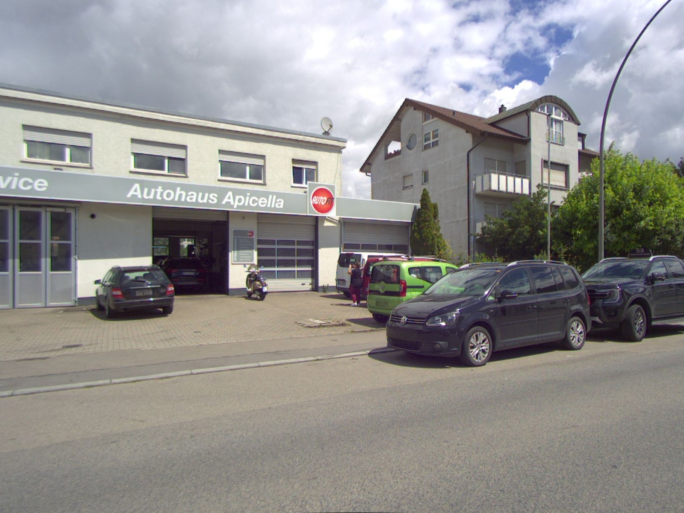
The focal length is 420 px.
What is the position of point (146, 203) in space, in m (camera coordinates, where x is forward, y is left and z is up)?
(16.95, 7.70, 2.01)

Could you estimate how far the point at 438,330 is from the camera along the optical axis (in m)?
6.29

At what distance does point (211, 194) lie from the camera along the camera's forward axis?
17.2m

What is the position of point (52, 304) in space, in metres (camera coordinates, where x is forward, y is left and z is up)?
(15.35, 10.27, -1.65)

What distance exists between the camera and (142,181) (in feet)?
52.6

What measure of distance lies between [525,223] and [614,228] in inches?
167

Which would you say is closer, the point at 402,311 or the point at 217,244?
the point at 402,311

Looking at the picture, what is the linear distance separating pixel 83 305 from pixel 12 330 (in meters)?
5.86

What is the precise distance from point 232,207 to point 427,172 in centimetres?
1576

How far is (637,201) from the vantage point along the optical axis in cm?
1739

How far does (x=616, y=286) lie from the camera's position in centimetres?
857

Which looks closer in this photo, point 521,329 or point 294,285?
point 521,329

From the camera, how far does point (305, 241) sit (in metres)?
23.9

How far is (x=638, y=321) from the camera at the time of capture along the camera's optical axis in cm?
894

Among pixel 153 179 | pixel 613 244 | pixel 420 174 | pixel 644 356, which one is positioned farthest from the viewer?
pixel 420 174

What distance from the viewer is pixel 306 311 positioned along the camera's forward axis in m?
13.2

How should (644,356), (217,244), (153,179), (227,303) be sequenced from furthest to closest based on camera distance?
1. (217,244)
2. (153,179)
3. (227,303)
4. (644,356)

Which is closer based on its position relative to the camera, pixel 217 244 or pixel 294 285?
pixel 294 285

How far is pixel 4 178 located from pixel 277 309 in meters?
9.76

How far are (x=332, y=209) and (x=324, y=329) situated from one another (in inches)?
409

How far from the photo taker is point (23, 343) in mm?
8348

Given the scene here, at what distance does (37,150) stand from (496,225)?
2136 centimetres

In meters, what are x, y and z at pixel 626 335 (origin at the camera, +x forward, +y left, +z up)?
(8.75, -6.07, -1.61)
